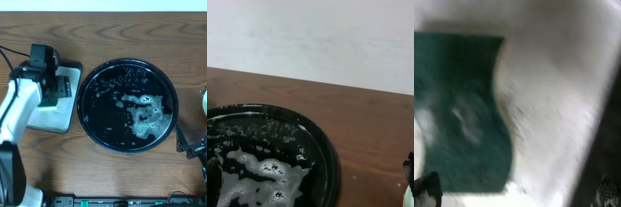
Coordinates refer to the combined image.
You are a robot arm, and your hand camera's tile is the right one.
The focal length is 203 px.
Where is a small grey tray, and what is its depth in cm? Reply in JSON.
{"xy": [569, 87], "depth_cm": 16.5}
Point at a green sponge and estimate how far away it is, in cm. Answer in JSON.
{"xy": [454, 112], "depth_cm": 13.8}
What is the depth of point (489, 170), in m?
0.146
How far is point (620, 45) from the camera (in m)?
0.161
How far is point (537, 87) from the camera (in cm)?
16.3
